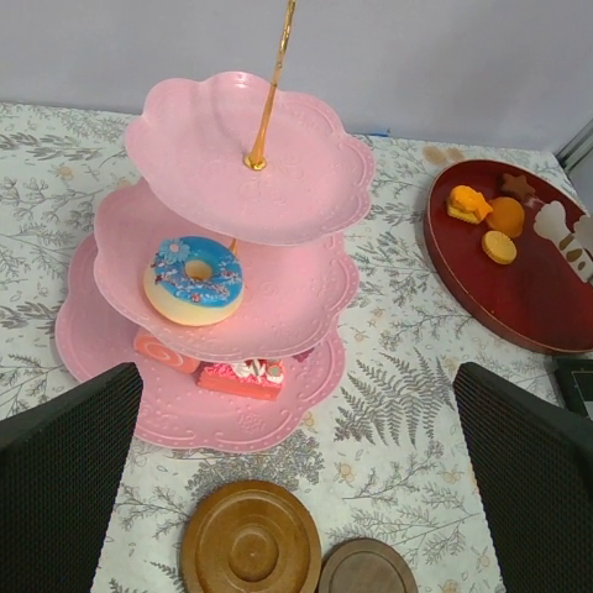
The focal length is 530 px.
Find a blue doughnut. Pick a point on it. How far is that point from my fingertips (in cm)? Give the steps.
Where the fingertips would meet: pixel (300, 369), depth ≈ 14.9 cm
Blue doughnut: pixel (215, 290), depth ≈ 35.8 cm
Forward = object depth − fingertip depth = 35.8 − 14.9 = 20.9 cm
Right of the fingertips ≈ -6.0 cm
Down from the fingertips ≈ -2.6 cm
Total distance = √(forward² + right² + down²) = √(20.9² + (-6.0)² + (-2.6)²) = 21.9 cm
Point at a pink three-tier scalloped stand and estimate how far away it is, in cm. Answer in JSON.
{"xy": [190, 416], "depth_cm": 44.3}
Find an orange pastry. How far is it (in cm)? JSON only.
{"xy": [507, 210], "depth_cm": 70.8}
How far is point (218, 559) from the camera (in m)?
0.39
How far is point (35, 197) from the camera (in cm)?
51.0
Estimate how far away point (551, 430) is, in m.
0.09
